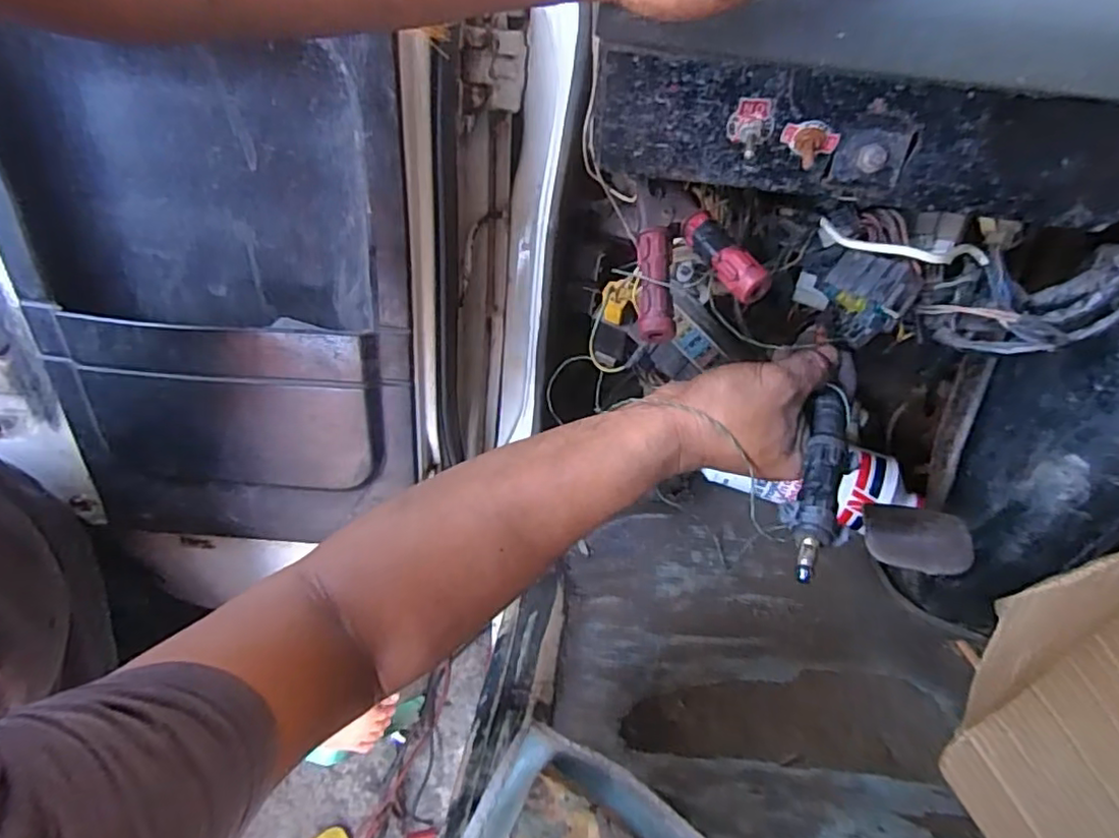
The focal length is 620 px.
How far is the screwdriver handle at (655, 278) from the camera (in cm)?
38.6
